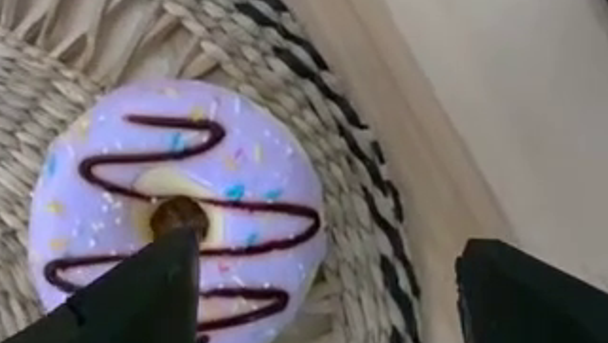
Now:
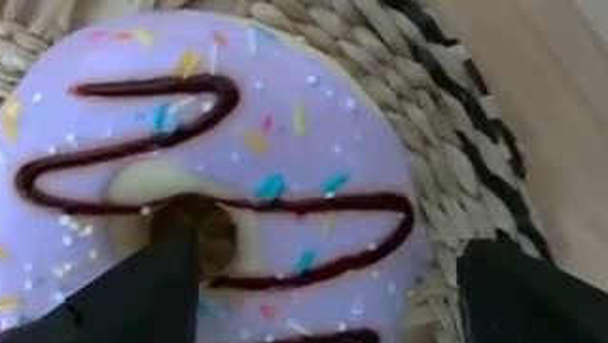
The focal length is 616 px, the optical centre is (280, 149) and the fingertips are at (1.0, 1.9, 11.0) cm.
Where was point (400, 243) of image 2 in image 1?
[309, 238]
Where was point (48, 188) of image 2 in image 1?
[99, 174]
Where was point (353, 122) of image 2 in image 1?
[289, 160]
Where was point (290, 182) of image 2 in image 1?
[247, 191]
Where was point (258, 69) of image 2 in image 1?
[238, 122]
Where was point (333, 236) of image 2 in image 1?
[268, 227]
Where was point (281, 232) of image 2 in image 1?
[237, 221]
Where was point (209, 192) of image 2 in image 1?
[196, 193]
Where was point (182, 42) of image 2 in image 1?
[195, 99]
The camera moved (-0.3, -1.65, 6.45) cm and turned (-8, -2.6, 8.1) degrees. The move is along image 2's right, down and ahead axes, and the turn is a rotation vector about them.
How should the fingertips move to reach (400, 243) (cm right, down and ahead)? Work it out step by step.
Match in image 1: (309, 238)
Lens distortion: small
Corrected for the turn = (309, 238) rotated by (8, 2.6, -8.1) degrees = (343, 145)
Shift in y = 145 - 243 = -98 px
Pixels from centre = 145 - 149 = -4 px
Depth = (focal length · move down - pixels from centre · move ahead) / shift = (616 · (-1.65) - (-4) · 6.45) / (-98) = (-1016.4 - (-25.8)) / (-98) = -990.6 / (-98) = 10.1 cm
Right of the camera = (x - centre x) · depth / focal length = (400 - 280) · 10.1 / 616 = 2.0 cm
Down from the camera = (y - centre y) · depth / focal length = (243 - 149) · 10.1 / 616 = 1.5 cm
Offset = (right, down, depth) - fingertips = (2.0, 1.5, 10.1) - (1.0, 1.9, 11.0) = (1.0, -0.4, -0.9) cm
Would the fingertips close on that exact spot? yes
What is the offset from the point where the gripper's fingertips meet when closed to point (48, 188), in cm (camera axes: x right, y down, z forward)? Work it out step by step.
Match in image 1: (99, 174)
Lens distortion: small
Corrected for the turn = (99, 174) rotated by (8, 2.6, -8.1) degrees = (128, 111)
Shift in x = 128 - 48 = 80 px
Pixels from centre = 128 - 280 = -152 px
Depth = (focal length · move right - pixels from centre · move ahead) / shift = (616 · (-0.3) - (-152) · 6.45) / 80 = (-184.8 - (-980.4)) / 80 = 795.6 / 80 = 9.9 cm
Right of the camera = (x - centre x) · depth / focal length = (48 - 280) · 9.9 / 616 = -3.7 cm
Down from the camera = (y - centre y) · depth / focal length = (188 - 149) · 9.9 / 616 = 0.6 cm
Offset = (right, down, depth) - fingertips = (-3.7, 0.6, 9.9) - (1.0, 1.9, 11.0) = (-4.7, -1.3, -1.1) cm
Would the fingertips close on that exact spot? maybe
